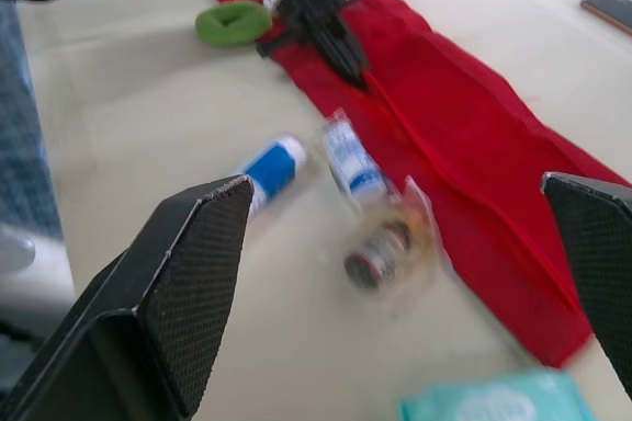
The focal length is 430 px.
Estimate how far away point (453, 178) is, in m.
0.317
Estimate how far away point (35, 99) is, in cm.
35.5
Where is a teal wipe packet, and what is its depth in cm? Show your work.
Position in the image: (499, 412)
Opposite edges: (407, 399), (584, 399)
Span in the image = 584 - 407 = 177 px
True span ≈ 9.2 cm
Depth = focal length * true span / span in the image = 430 * 9.2 / 177 = 22.4 cm
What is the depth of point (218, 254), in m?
0.080
